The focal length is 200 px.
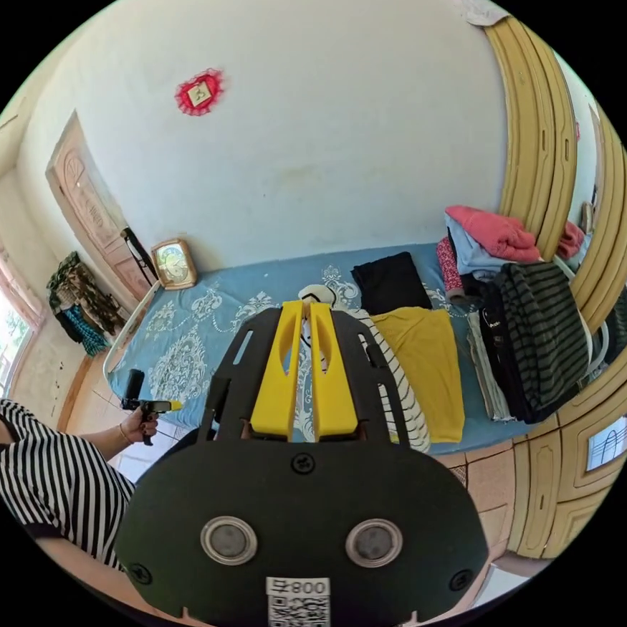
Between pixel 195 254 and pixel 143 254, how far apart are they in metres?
0.627

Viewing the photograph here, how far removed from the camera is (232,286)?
1.286 metres

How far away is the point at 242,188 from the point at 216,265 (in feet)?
2.216

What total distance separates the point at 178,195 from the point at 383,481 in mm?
1599

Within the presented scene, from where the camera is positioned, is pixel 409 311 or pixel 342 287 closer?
pixel 409 311

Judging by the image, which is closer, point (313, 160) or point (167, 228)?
point (313, 160)

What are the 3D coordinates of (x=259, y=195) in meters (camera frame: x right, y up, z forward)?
(-0.323, 0.707, 1.054)

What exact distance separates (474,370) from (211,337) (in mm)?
1274

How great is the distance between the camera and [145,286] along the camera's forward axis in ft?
6.021

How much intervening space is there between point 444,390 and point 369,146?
1.134 meters

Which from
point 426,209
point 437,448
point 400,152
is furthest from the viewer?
point 426,209

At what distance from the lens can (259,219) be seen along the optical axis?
1168 mm

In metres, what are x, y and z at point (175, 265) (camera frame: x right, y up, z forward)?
(-1.120, 0.389, 1.368)

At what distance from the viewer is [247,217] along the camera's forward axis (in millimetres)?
1159

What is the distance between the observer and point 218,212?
3.712ft

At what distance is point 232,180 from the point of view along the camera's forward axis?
0.981 m

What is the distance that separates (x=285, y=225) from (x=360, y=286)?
2.030 ft

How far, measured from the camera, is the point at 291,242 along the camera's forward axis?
127.8 cm

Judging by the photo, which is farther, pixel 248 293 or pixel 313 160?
pixel 248 293

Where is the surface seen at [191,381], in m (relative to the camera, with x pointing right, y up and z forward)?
(-0.601, -0.341, 0.848)

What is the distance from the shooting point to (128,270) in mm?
1674

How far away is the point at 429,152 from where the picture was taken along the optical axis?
0.757 meters

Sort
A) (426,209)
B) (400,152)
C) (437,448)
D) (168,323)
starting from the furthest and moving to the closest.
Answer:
(168,323) > (426,209) > (400,152) > (437,448)
